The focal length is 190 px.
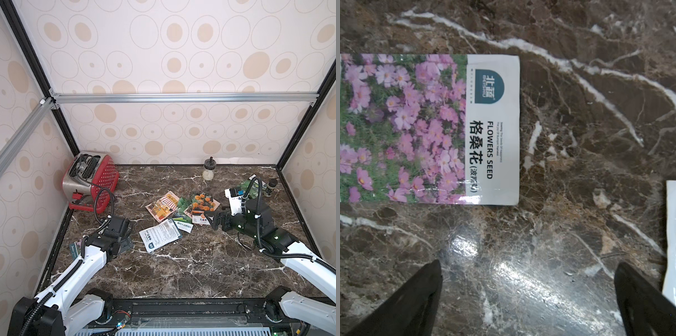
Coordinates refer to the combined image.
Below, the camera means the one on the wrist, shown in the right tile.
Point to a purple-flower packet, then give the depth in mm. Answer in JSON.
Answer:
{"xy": [412, 128], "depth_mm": 164}

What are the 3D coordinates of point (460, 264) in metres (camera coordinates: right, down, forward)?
(-0.038, 0.075, 0.160)

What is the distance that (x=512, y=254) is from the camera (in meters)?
0.156

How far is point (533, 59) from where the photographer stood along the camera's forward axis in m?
0.155

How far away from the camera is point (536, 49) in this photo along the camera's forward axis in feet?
0.509

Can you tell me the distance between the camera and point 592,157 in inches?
5.94

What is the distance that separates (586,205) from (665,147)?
8.2 centimetres

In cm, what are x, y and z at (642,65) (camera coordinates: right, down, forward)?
(11.5, -8.1, 14.9)

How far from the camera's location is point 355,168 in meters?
0.168

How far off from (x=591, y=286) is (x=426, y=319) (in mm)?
127

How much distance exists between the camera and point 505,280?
15.7cm

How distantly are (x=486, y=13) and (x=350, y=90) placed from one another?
0.421 ft

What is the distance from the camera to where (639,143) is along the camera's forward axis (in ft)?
0.487

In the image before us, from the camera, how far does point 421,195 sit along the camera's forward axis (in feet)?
0.532
